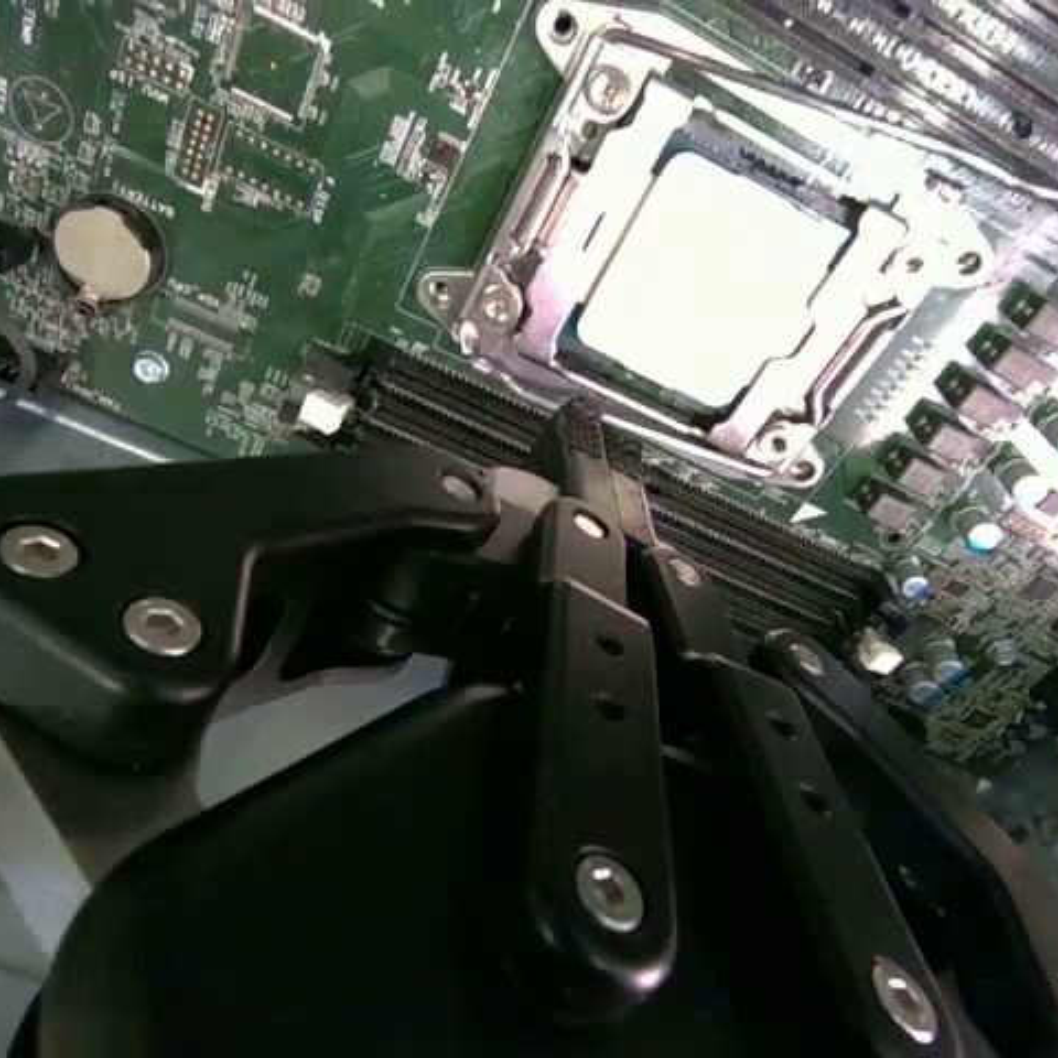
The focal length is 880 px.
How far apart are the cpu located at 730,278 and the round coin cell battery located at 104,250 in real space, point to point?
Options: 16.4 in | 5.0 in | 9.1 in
5.0 in
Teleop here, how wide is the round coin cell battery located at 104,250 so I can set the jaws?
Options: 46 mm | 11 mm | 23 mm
23 mm
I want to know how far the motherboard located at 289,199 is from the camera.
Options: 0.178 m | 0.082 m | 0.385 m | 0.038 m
0.178 m
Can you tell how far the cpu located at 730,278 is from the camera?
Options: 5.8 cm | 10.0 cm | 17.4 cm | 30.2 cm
17.4 cm
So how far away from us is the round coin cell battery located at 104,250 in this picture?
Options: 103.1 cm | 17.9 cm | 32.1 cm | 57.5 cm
17.9 cm
